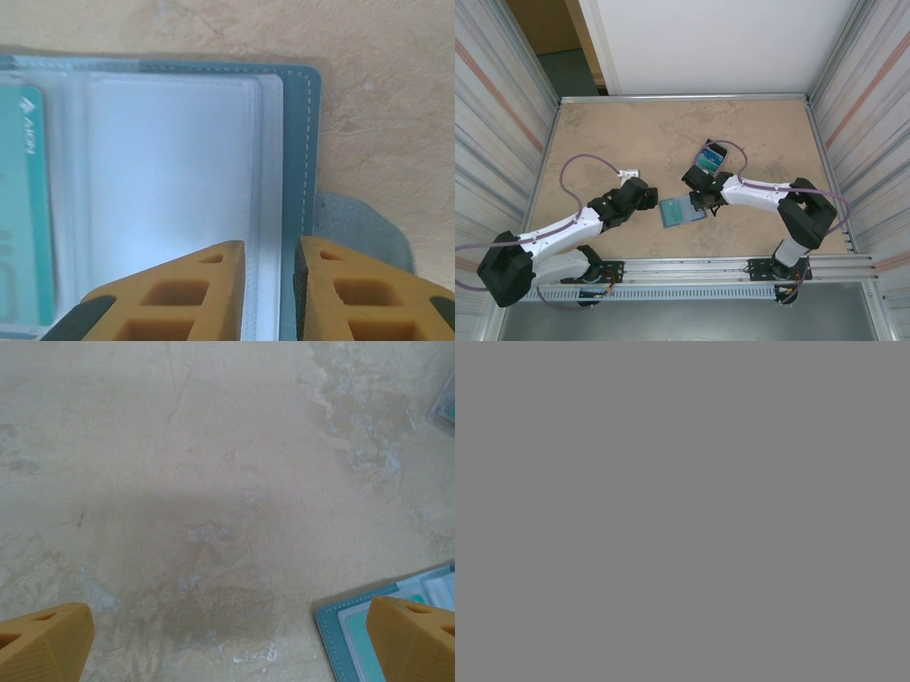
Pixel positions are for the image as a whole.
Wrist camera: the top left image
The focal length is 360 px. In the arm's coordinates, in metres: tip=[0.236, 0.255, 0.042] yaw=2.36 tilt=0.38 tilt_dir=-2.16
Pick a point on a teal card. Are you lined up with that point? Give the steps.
Teal card: at (9, 201)
Where the gripper would land: (279, 220)
Gap right in the picture ≈ -0.093 m
Gap up in the picture ≈ 0.005 m
Picture right, in the arm's axes = (cos(yaw), sin(yaw)) = (cos(2.36), sin(2.36)) = (-0.710, 0.704)
Picture up, in the arm's axes = (-sin(yaw), cos(yaw)) = (-0.704, -0.710)
Move = gap right × picture right + gap up × picture up = -0.093 × (-0.710, 0.704) + 0.005 × (-0.704, -0.710) = (0.063, -0.069) m
New position = tip + move = (0.236, 0.255) + (0.063, -0.069) = (0.299, 0.186) m
Distance to move = √(0.063² + (-0.069)²) = 0.093 m
Lined up (within 0.02 m)? 0.093 ≥ 0.02, so no
